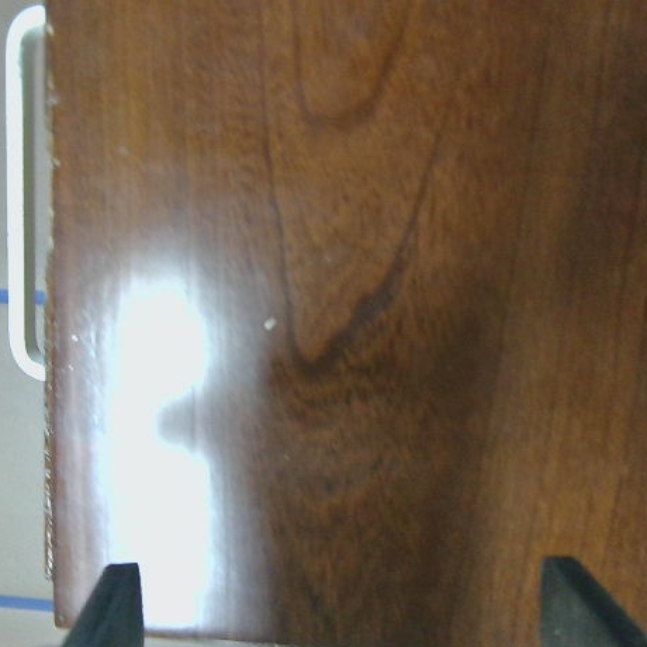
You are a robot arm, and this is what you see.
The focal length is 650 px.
Q1. Would the white bar handle at pixel (x=27, y=28) remain out ahead of the end effector after it moves 300 mm forward?
A1. no

Q2. In the image from the wrist camera, what shift lines the gripper up on the white bar handle at pixel (x=27, y=28)? No need to be exact. Reply in plain English.
A2. Aligning the claw with the white bar handle at pixel (x=27, y=28) in the gripper frame takes 128 mm left and 179 mm up.

